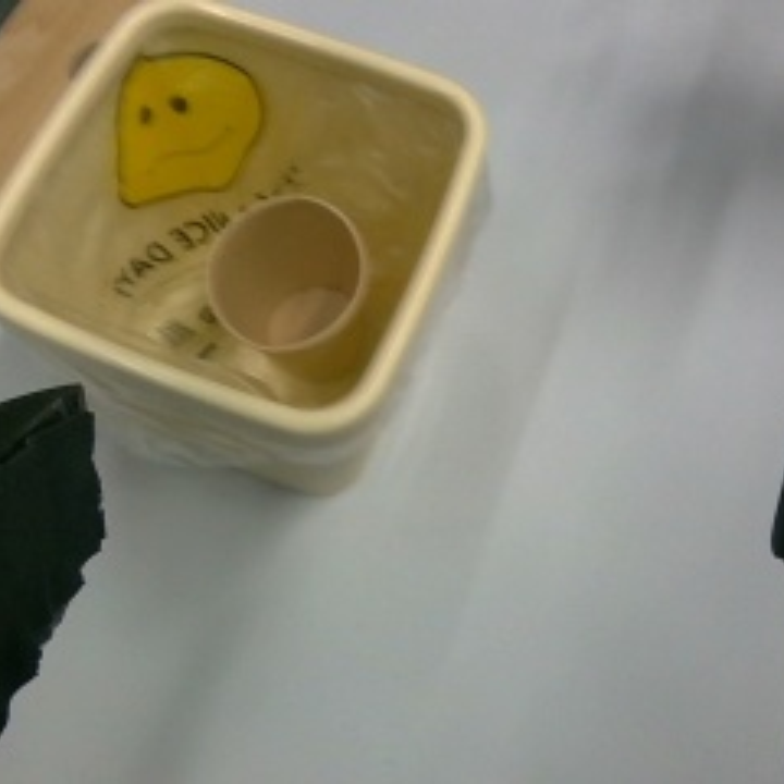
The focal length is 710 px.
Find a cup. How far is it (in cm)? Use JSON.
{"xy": [289, 259], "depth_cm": 36.5}
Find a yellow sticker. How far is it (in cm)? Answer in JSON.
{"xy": [187, 96], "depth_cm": 31.4}
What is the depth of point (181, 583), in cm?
35.8
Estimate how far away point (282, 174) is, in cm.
35.4
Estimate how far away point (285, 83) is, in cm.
30.8
